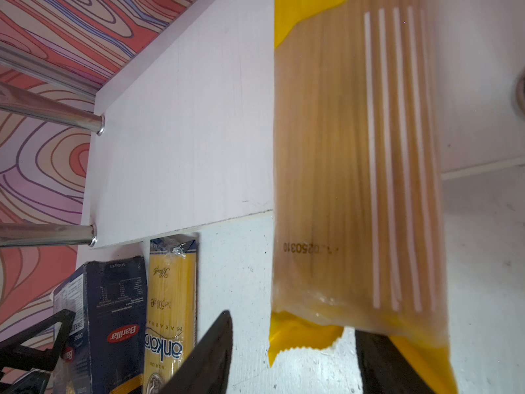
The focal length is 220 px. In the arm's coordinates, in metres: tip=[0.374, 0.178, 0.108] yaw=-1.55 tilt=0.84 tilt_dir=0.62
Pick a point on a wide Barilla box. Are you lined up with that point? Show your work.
Wide Barilla box: at (104, 292)
Where the gripper would land, going straight down: (296, 320)
Offset right in the image ≈ -0.334 m
Offset up in the image ≈ -0.030 m, ignoring height (the point only appears above the landing spot because of the viewpoint)
Image right, in the arm's axes = (cos(yaw), sin(yaw)) = (cos(-1.55), sin(-1.55)) = (0.021, -1.000)
Image up, in the arm's axes = (-sin(yaw), cos(yaw)) = (1.000, 0.021)
Move = offset right × image right + offset up × image up = -0.334 × (0.021, -1.000) + (-0.030) × (1.000, 0.021) = (-0.037, 0.333) m
New position = tip + move = (0.374, 0.178) + (-0.037, 0.333) = (0.337, 0.511) m
Length of the move = √((-0.037)² + 0.333²) = 0.335 m
Lined up (within 0.02 m)? 0.335 ≥ 0.02, so no
